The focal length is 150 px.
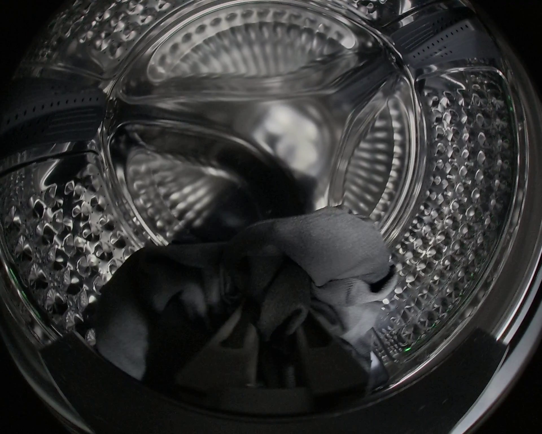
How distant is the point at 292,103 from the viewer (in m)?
0.125

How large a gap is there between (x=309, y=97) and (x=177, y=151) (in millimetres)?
150

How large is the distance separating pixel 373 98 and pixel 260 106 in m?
0.135

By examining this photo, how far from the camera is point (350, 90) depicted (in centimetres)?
11.5

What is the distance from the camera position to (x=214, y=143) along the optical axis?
13.5 cm

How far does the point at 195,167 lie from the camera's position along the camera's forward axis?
14.7cm

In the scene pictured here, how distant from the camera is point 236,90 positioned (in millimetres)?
113

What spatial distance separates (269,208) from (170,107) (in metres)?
0.159

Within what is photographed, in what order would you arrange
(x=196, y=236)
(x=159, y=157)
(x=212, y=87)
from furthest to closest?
(x=196, y=236) → (x=159, y=157) → (x=212, y=87)

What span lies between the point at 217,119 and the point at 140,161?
0.356 ft

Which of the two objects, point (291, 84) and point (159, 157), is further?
point (159, 157)

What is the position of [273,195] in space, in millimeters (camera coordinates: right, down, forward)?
(2, -23, 159)

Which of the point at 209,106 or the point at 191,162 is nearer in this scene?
the point at 209,106

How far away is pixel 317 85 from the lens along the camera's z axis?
0.112 meters

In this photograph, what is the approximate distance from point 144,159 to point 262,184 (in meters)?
0.145

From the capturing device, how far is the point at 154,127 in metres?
0.121

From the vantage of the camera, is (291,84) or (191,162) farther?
(191,162)

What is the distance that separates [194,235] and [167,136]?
0.425 feet

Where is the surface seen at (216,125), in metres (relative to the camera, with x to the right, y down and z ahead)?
(-0.054, -0.091, 0.127)

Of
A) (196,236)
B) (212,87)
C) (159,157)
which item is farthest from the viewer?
(196,236)

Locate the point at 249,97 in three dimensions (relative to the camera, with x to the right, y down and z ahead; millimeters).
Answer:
(-21, -115, 117)

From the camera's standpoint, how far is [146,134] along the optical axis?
0.407ft

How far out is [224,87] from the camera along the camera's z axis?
11.1cm
